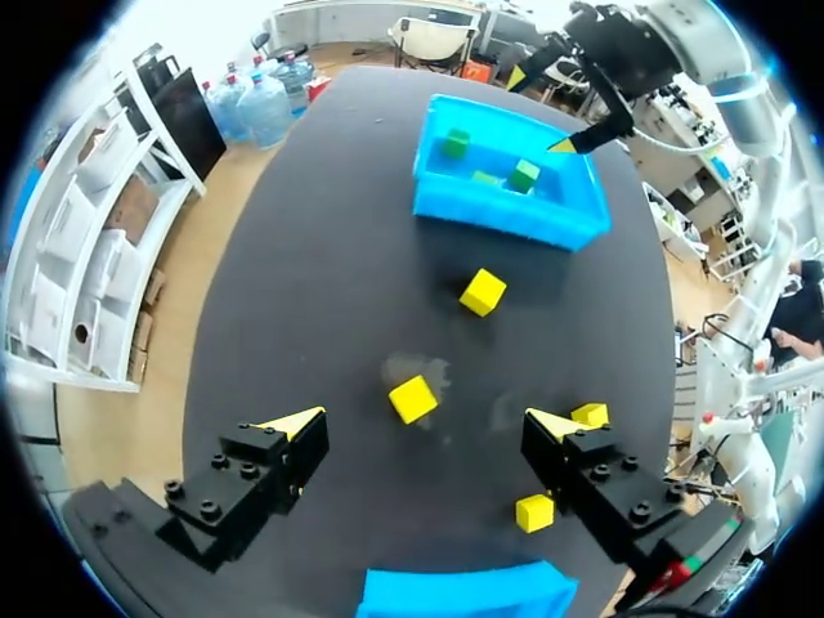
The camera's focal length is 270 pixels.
The true width of the back cube located at <412, 401> is 0.035 m.
The estimated depth of the back cube located at <412, 401> from the camera is 0.218 m.
